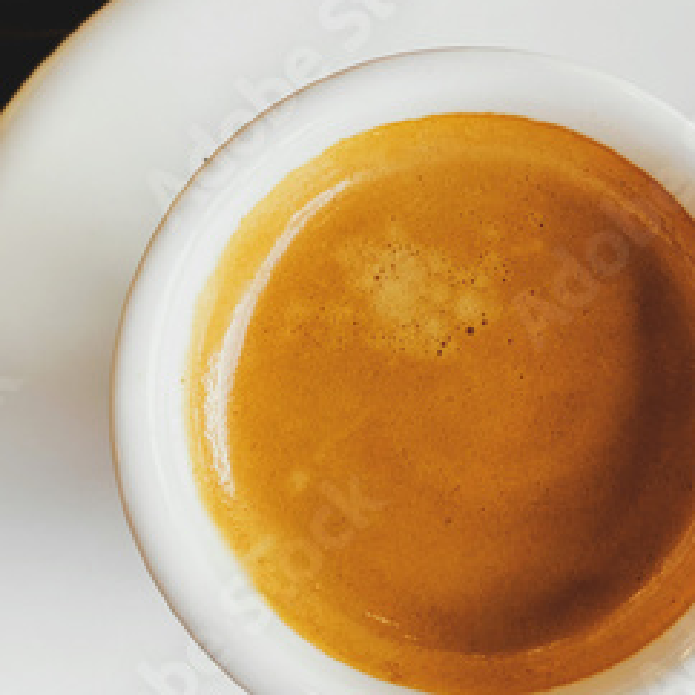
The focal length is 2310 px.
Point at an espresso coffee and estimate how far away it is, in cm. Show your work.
Position in the image: (475, 403)
Opposite edges: (302, 168), (653, 638)
Size in pixels = √((653 − 302)² + (638 − 168)²) = 587 px
Actual size ≈ 5.5 cm
Depth = focal length × actual size ÷ size in pixels = 2310 × 5.5 ÷ 587 = 21.6 cm
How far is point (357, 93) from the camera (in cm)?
19.5
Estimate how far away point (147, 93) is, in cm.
21.3
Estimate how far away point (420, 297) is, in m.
0.217
